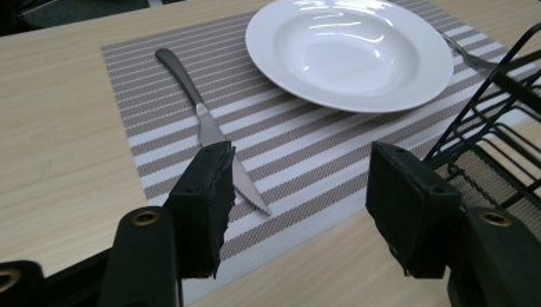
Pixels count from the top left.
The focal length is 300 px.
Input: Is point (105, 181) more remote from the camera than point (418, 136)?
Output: nope
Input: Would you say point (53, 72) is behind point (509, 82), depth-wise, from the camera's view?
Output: yep
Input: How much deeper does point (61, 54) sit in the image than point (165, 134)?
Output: 6.4 cm
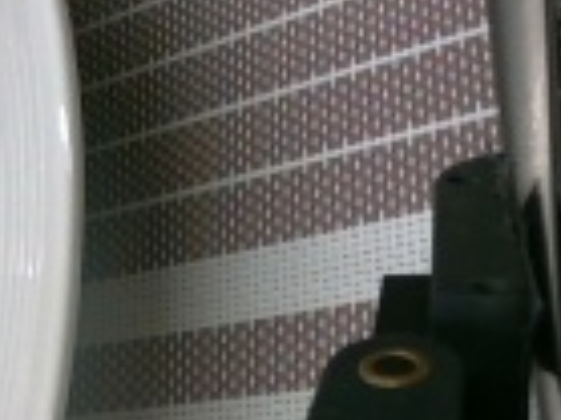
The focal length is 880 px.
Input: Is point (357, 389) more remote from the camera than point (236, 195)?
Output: nope
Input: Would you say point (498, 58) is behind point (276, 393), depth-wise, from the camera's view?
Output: nope
